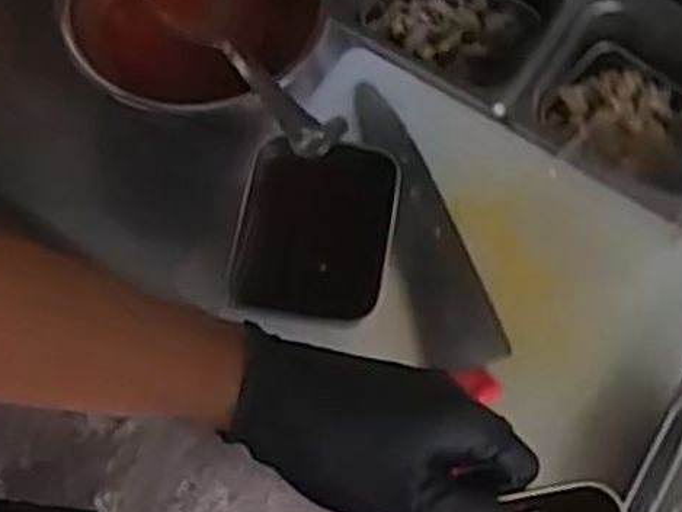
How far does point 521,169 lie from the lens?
761 millimetres

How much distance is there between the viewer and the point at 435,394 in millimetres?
442

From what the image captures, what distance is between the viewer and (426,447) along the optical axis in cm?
42.6

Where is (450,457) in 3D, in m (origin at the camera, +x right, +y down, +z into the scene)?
(0.049, 0.088, 0.432)

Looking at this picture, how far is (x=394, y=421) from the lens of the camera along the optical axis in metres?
0.427

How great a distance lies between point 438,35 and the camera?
0.840m

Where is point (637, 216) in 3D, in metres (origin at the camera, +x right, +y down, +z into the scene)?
(0.227, -0.031, 0.736)

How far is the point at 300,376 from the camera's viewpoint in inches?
16.93

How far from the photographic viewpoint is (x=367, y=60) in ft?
2.533

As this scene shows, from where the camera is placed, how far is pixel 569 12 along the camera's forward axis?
766 mm

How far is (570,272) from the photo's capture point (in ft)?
2.519

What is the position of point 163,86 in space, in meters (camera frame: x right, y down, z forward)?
(-0.130, -0.126, 0.738)

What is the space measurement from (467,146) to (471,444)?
377 mm
